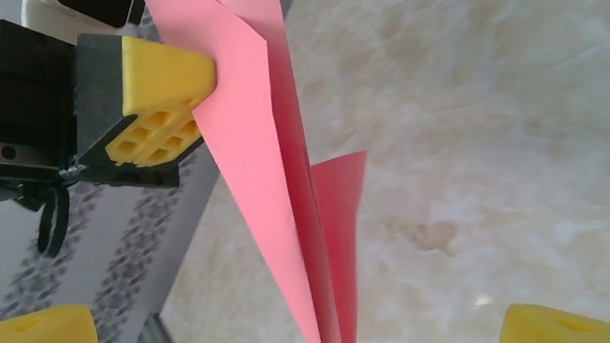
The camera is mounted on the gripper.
In the wrist view, the vertical jog that puts the tool tip in line with the paper seen at [217, 10] is 56 millimeters up.
The TCP must translate sideways to align with the paper seen at [217, 10], by 33 millimeters to the left.
The fingertips would draw even with the paper seen at [217, 10] after a forward move of 115 millimeters.
